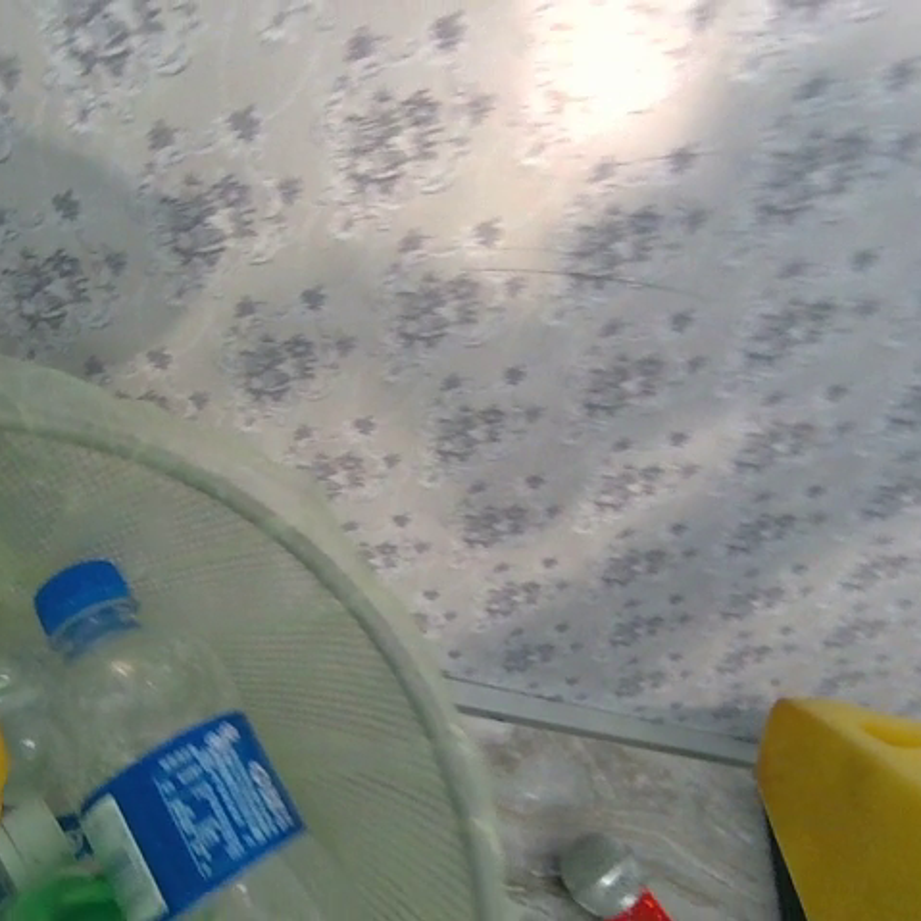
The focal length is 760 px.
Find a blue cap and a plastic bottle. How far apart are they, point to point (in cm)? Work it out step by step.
Blue cap: at (91, 585), depth ~ 24.9 cm
Plastic bottle: at (189, 818), depth ~ 20.4 cm
Difference across the image ~ 7.1 cm
Depth difference = 24.9 - 20.4 = 4.5 cm
Straight-line distance = sqrt(difference across the image**2 + depth difference**2) = sqrt(7.1**2 + 4.5**2) = 8.4 cm
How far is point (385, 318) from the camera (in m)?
0.374
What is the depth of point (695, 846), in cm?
60.0
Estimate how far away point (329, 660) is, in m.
0.243
